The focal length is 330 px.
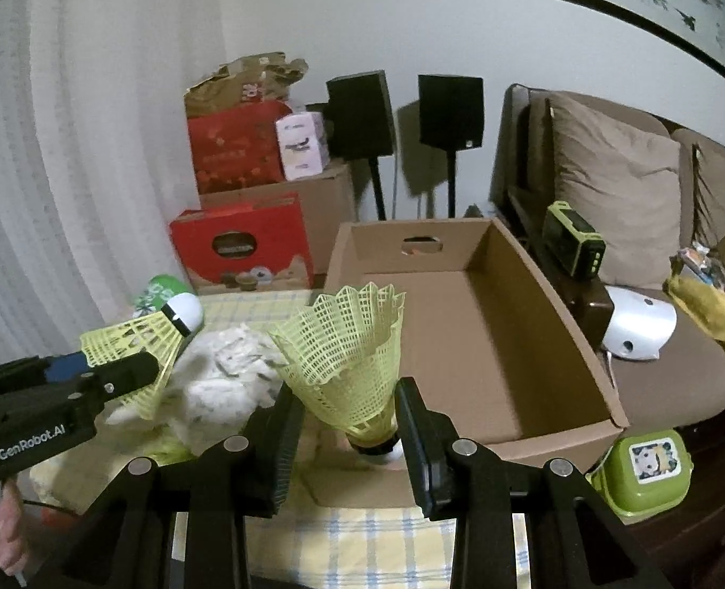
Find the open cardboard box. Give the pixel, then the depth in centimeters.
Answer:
(454, 328), 39.6 centimeters

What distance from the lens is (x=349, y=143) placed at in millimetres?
778

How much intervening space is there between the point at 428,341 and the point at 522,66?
3.325 ft

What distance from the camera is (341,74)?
88.7 centimetres

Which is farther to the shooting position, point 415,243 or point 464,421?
point 415,243

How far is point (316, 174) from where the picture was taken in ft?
2.48

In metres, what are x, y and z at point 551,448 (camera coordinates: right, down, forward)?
(0.121, 0.097, 0.167)

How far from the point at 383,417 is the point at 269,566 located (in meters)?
0.19

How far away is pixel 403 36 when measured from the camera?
2.614 feet

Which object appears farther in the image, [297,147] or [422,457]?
[297,147]

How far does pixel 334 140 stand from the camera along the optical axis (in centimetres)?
85.0

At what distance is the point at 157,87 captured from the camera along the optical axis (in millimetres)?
518

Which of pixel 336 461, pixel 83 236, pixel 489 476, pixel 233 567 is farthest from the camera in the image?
pixel 83 236

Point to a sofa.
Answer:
(650,263)

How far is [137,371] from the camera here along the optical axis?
141 mm

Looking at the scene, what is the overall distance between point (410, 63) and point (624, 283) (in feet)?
3.00

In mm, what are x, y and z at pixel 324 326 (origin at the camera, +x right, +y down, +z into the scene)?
(-16, 14, 137)

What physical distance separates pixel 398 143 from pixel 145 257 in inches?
33.20

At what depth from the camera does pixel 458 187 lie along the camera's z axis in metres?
1.08
